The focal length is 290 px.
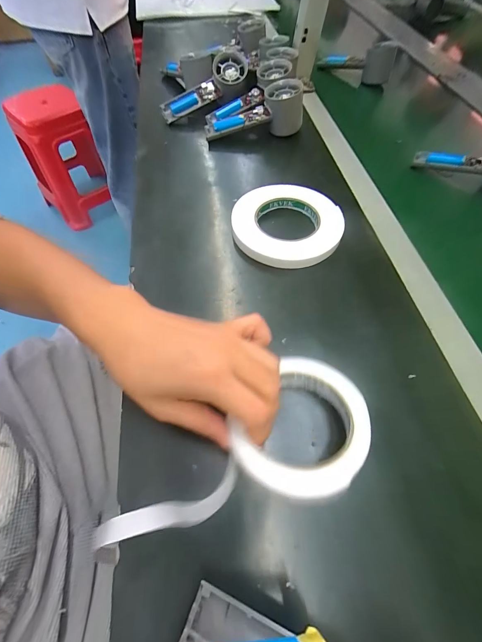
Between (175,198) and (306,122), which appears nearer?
(175,198)

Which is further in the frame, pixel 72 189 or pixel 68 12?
pixel 72 189

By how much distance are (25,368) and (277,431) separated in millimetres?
343

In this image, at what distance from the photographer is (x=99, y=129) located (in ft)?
2.596

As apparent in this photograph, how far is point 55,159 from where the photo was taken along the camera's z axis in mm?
1155

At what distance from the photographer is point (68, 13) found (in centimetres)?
60.7

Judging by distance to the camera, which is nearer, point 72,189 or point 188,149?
point 188,149

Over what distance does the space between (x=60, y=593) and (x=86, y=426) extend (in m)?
0.184

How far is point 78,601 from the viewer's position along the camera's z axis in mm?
291

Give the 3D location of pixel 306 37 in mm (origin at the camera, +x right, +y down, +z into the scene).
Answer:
(117, -508, 518)

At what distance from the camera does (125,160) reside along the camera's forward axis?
859mm

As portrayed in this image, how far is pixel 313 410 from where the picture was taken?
0.271m

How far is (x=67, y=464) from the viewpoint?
33.9 centimetres

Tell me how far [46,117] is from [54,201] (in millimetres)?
353

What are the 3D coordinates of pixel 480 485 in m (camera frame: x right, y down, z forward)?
(0.184, 0.127, 0.221)

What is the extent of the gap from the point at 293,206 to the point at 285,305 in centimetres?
15.3

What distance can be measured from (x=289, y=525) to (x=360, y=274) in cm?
25.3

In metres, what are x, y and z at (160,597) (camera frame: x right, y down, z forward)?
(-0.054, 0.186, 0.189)

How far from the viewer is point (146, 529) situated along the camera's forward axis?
206 mm

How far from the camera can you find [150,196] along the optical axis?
15.84 inches

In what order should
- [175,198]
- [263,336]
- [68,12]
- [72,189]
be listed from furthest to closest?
[72,189]
[68,12]
[175,198]
[263,336]

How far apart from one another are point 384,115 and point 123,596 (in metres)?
0.921

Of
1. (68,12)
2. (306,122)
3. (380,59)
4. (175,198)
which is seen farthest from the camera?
(68,12)
